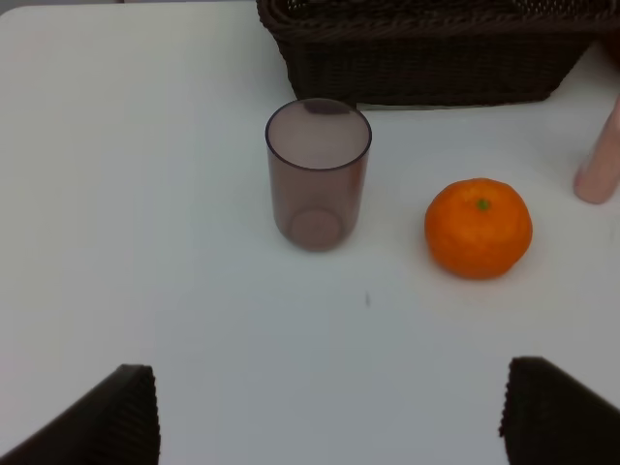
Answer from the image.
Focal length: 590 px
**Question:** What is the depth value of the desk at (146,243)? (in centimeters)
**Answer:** Roughly 44.4 centimeters

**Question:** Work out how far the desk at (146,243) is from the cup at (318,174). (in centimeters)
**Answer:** Roughly 15.5 centimeters

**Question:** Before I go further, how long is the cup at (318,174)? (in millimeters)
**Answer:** Roughly 111 millimeters

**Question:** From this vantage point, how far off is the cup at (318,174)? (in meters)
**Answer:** Roughly 0.368 meters

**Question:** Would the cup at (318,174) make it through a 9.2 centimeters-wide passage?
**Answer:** Yes

